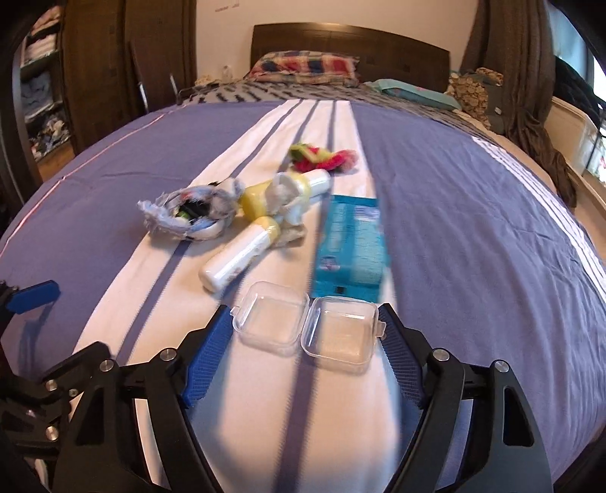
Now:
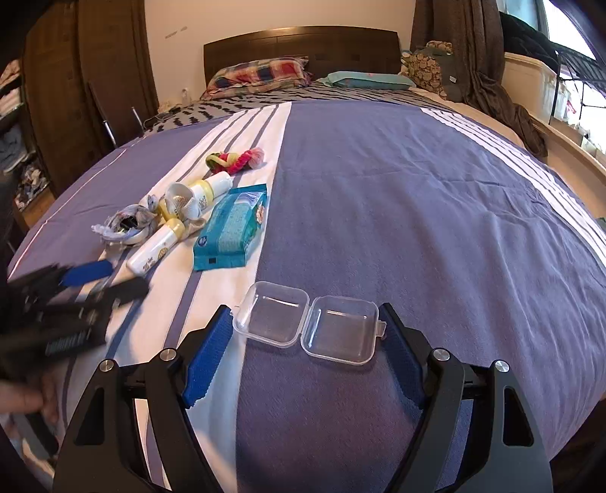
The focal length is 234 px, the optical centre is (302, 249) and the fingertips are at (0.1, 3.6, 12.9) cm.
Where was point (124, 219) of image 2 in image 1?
[190, 202]
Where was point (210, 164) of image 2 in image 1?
[295, 155]
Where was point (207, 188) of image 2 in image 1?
[305, 186]
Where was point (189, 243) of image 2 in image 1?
[288, 254]
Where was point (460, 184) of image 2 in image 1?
[524, 234]
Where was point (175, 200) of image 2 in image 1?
[277, 195]
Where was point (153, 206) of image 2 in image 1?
[239, 195]
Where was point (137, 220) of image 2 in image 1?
[211, 208]
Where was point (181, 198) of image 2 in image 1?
[287, 195]
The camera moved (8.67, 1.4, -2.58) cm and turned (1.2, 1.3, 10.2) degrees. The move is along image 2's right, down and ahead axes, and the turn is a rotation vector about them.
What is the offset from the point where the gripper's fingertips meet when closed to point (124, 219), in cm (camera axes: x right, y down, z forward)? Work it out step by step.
Same point in image 1: (190, 202)
Lens distortion: too large to triangulate
Estimated depth ≈ 18.5 cm
Right of the camera ≈ -18.1 cm
Down from the camera ≈ -3.0 cm
Offset = (right, down, depth) - fingertips = (-18.1, -3.0, 18.5) - (0.1, 3.6, 12.9) = (-18.2, -6.6, 5.6) cm
Between the fingers? no
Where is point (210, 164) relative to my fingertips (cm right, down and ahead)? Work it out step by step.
Same point in image 1: (295, 155)
Lens distortion: too large to triangulate
Estimated depth ≈ 27.0 cm
Right of the camera ≈ -11.8 cm
Down from the camera ≈ -11.0 cm
Offset = (right, down, depth) - fingertips = (-11.8, -11.0, 27.0) - (0.1, 3.6, 12.9) = (-11.9, -14.6, 14.1) cm
Between the fingers? no
